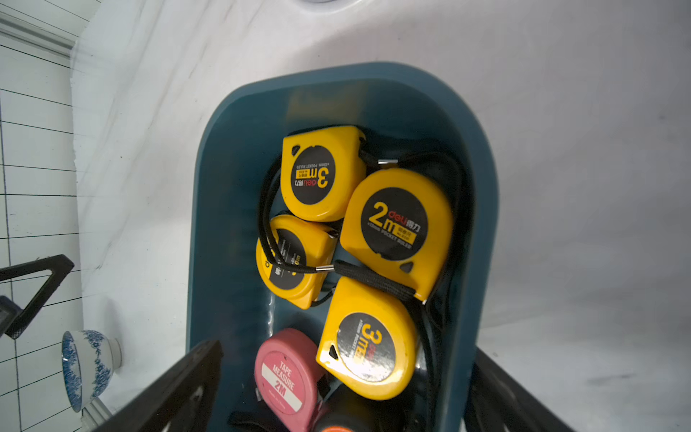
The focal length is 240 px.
What depth does the camera see the surface at (380, 21) at?
(1) 32.8 centimetres (2) 15.5 centimetres
=> (2) 15.5 centimetres
In this picture, how far from the camera is the surface at (222, 311)?
(1) 37.0 centimetres (2) 76.2 centimetres (3) 17.9 centimetres (4) 8.7 centimetres
=> (3) 17.9 centimetres
The surface at (378, 130) is how far from the camera?
(1) 13.3 centimetres (2) 6.7 centimetres (3) 26.3 centimetres
=> (1) 13.3 centimetres
